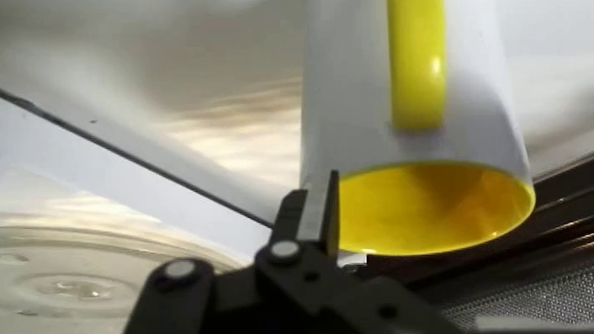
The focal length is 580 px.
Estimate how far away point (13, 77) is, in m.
0.279
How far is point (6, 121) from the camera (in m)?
0.266
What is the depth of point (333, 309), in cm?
9.2
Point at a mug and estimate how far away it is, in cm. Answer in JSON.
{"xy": [408, 122], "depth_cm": 16.5}
